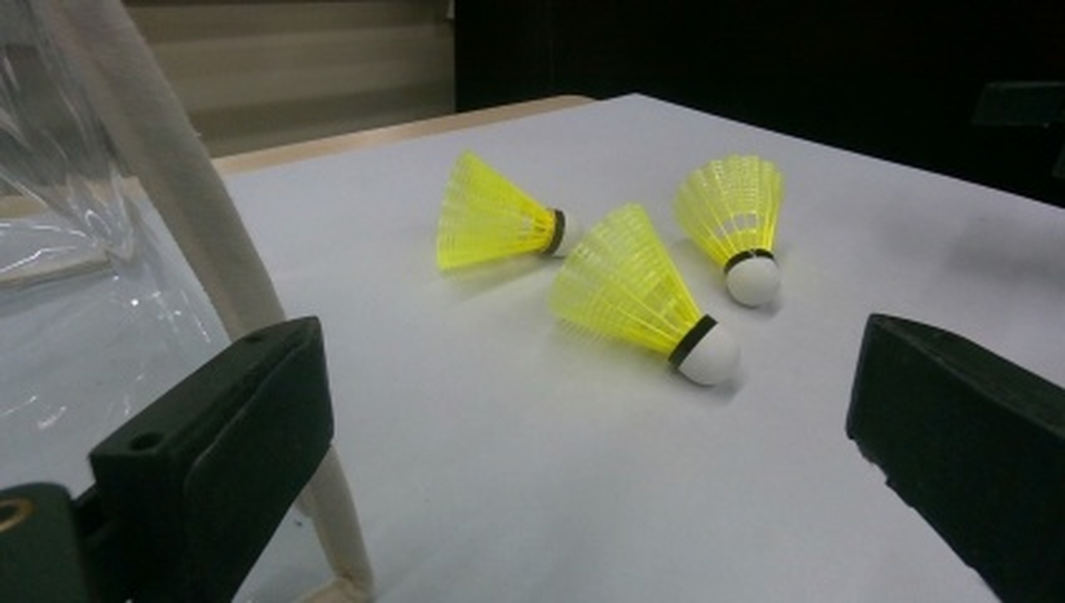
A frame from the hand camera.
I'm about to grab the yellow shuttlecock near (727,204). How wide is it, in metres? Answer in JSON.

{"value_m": 0.050}

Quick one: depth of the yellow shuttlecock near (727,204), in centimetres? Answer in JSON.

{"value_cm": 30.0}

